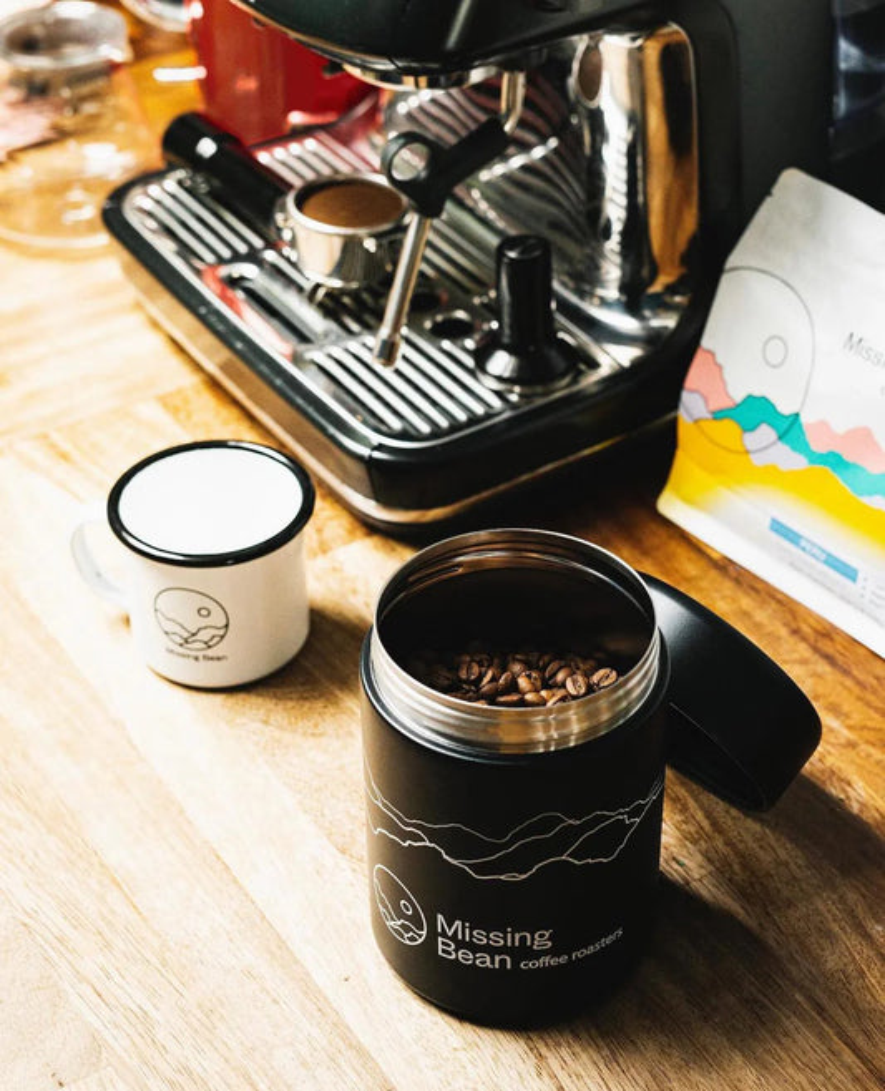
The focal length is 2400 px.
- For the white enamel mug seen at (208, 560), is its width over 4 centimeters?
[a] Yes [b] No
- a
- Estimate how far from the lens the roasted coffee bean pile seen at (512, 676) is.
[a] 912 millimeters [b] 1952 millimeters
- a
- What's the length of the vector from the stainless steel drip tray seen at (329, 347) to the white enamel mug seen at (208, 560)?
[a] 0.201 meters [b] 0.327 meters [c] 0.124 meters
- a
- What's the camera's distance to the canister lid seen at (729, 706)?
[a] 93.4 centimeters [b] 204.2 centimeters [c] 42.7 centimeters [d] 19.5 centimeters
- a
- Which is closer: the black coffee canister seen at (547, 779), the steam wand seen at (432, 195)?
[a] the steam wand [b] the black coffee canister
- b
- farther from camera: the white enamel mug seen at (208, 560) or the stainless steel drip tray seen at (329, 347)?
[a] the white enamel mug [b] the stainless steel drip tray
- b
